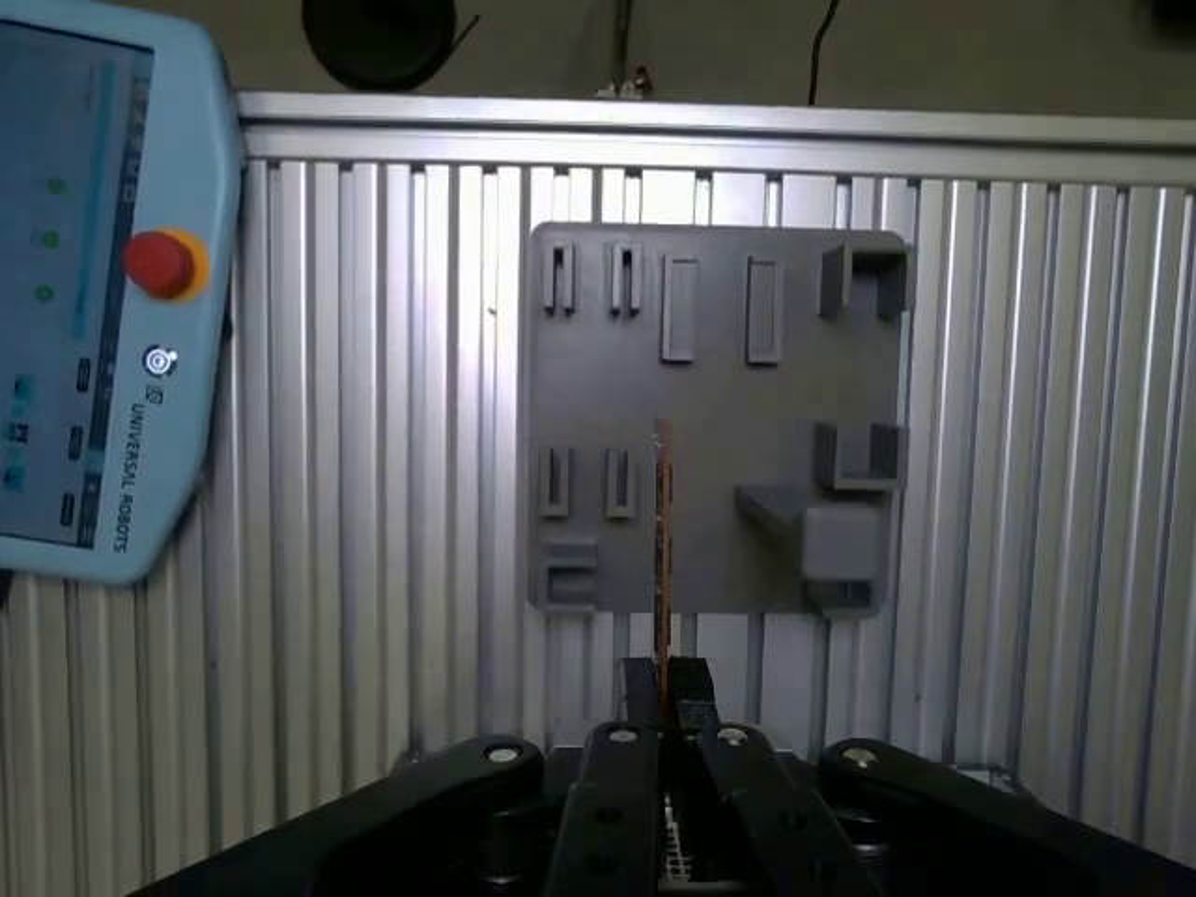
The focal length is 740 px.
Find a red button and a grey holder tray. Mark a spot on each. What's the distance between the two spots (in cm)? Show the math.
Red button: pixel (159, 262), depth: about 35.5 cm
Grey holder tray: pixel (754, 337), depth: about 40.1 cm
Difference across the image: about 29.9 cm
Depth difference = 40.1 - 35.5 = 4.6 cm
Straight-line distance = sqrt(difference across the image^2 + depth difference^2) = sqrt(29.9^2 + 4.6^2) = 30.3 cm
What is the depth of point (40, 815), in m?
0.431
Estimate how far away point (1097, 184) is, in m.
0.414
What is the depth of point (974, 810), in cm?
10.1
